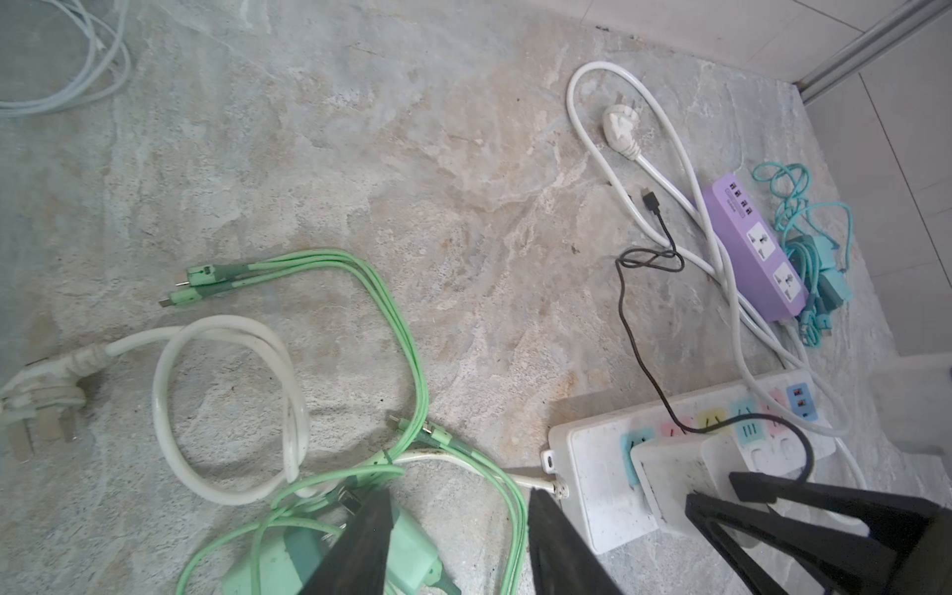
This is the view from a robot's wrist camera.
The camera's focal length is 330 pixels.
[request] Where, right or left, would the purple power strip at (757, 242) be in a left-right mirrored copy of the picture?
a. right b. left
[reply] b
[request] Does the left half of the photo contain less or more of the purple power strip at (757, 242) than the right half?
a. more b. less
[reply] b
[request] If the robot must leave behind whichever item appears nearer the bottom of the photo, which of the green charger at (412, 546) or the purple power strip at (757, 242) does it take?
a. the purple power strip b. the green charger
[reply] a
